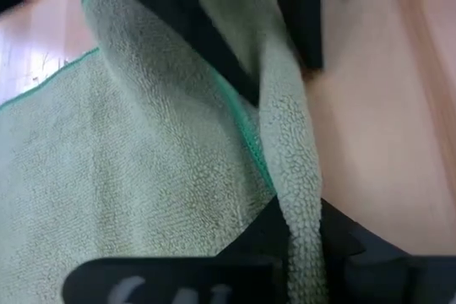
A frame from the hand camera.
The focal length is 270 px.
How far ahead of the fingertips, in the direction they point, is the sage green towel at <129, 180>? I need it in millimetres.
30 mm
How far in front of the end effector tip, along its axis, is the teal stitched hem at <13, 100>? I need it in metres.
0.095 m
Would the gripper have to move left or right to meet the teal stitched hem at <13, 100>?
Left
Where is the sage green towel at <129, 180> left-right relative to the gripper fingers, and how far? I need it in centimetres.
Left: 8.2 cm
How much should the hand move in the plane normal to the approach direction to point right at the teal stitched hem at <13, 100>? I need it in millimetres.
Left: 190 mm and up: 26 mm
